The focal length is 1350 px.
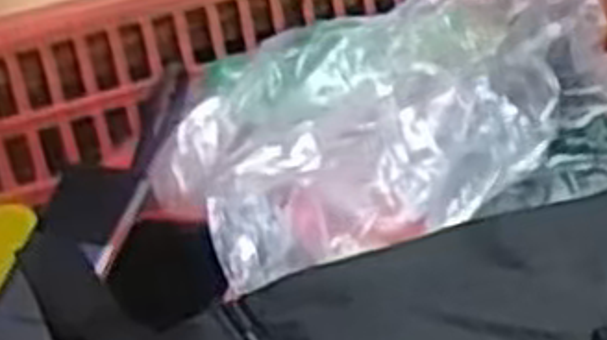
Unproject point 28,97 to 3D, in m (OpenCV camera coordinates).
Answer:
(-0.170, -0.045, 0.848)

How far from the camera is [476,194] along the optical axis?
2.344 feet

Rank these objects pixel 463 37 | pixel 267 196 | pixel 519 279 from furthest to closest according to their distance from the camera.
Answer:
pixel 463 37, pixel 267 196, pixel 519 279

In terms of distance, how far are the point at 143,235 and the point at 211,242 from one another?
0.04 meters

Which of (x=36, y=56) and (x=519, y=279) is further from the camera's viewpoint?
(x=36, y=56)

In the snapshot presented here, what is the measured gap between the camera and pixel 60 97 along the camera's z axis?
2.810 feet

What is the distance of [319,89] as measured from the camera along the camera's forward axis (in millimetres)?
802

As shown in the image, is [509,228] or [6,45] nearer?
[509,228]

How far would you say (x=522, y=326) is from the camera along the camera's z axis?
55.2cm

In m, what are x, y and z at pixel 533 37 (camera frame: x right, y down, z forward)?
(0.126, -0.072, 0.726)

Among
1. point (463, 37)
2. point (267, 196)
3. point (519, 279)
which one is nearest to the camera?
point (519, 279)

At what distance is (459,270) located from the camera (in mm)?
595

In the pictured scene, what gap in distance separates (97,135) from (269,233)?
200 mm

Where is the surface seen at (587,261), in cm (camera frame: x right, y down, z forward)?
(12.2, 4.0, 57.4)

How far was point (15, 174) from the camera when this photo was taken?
2.811 ft

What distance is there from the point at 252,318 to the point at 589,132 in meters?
0.25

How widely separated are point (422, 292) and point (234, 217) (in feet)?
0.50

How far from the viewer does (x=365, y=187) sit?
2.394ft

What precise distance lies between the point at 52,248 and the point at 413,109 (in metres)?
0.21

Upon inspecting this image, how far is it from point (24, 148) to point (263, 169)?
0.668 ft

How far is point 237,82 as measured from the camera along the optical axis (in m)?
0.81

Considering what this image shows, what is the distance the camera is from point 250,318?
1.978 ft

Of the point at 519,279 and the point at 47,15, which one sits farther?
the point at 47,15
